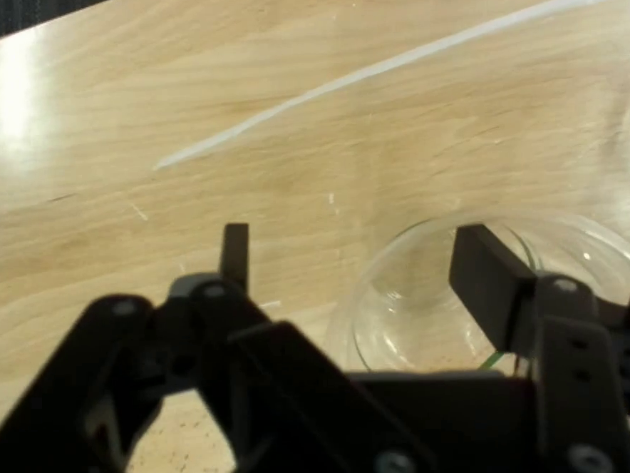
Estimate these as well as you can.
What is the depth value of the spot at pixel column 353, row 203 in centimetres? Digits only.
22.2
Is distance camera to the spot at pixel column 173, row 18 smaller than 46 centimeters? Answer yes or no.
Yes.
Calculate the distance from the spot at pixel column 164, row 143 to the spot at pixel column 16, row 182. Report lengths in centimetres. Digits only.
7.1
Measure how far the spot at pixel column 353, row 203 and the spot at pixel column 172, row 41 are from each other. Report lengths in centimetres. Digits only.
10.0
